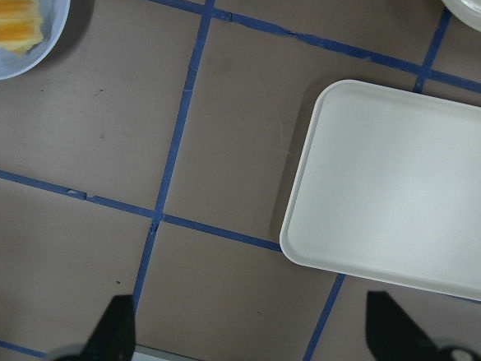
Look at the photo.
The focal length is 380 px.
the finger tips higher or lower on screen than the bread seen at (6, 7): lower
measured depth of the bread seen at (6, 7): 14 inches
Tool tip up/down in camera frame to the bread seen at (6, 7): up
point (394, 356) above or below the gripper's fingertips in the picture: below
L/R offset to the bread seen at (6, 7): left 8 inches
